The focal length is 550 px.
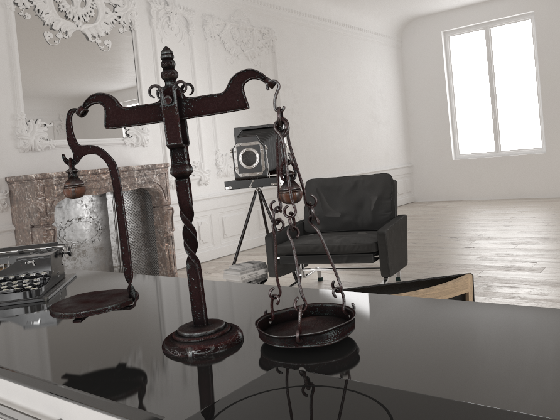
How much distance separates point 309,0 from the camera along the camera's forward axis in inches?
341

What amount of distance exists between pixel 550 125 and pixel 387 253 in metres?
7.60

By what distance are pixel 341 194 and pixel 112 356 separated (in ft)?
13.6

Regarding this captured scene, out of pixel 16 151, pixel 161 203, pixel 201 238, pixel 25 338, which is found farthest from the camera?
pixel 201 238

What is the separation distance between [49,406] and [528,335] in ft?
2.28

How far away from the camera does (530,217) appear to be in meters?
8.05

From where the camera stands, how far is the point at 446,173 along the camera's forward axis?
11.4 m

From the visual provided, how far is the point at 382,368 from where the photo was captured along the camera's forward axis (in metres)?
0.75

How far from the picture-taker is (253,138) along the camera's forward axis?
498 centimetres

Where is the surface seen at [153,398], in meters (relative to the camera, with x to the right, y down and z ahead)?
(-0.16, 0.24, 0.72)

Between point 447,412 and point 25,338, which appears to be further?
point 25,338

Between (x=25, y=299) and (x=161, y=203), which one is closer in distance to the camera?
(x=25, y=299)

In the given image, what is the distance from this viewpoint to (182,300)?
3.99ft

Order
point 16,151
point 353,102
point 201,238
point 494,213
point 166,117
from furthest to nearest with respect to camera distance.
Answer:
point 353,102 → point 494,213 → point 201,238 → point 16,151 → point 166,117

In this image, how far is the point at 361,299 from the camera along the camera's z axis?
109 cm

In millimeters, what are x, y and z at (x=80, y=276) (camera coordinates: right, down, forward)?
(-579, 192, 1620)

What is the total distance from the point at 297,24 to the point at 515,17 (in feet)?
15.2

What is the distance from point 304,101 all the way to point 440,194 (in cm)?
434

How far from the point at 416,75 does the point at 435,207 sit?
2.97m

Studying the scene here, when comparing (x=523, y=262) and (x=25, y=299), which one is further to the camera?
(x=523, y=262)

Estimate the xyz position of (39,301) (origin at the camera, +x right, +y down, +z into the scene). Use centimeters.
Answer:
(-57, 22, 133)

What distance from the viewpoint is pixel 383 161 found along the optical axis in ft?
35.4

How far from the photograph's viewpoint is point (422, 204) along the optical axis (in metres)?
11.2
